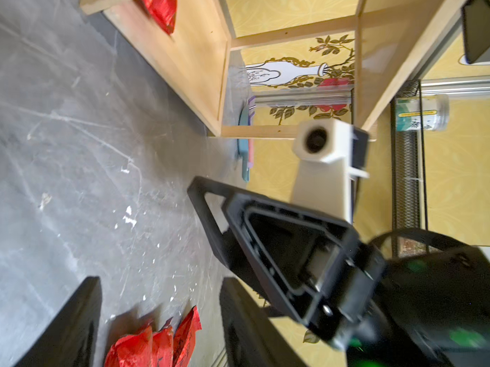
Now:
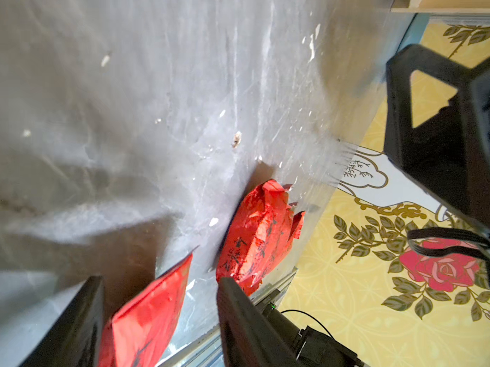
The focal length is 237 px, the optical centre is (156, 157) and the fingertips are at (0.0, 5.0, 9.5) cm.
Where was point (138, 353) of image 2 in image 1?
out of view
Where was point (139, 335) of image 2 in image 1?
out of view
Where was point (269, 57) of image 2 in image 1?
[81, 264]
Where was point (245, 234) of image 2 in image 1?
out of view
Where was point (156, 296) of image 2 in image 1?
out of view
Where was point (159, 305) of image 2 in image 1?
out of view
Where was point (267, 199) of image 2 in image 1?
[121, 355]
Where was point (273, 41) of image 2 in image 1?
[80, 254]
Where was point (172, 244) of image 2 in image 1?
out of view
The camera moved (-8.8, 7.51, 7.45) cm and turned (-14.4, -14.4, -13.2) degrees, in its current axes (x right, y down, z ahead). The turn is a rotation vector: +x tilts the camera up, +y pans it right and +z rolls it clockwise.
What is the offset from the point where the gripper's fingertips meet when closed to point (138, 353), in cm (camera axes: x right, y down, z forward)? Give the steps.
In image 1: out of view, so can't triangulate
Depth by eye ~ 11.2 cm
Right of the camera ~ -0.8 cm
Down from the camera ~ 8.7 cm
From the fingertips = (right, down, depth) - fingertips = (-0.8, 8.7, 11.2) - (0.0, 5.0, 9.5) = (-0.8, 3.7, 1.7) cm
Would the fingertips close on that exact spot? no
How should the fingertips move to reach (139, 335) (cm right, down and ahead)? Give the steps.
In image 1: out of view, so can't triangulate
Depth by eye ~ 11.1 cm
Right of the camera ~ -0.8 cm
Down from the camera ~ 7.9 cm
From the fingertips = (right, down, depth) - fingertips = (-0.8, 7.9, 11.1) - (0.0, 5.0, 9.5) = (-0.8, 2.9, 1.6) cm
Would the fingertips close on that exact spot? no
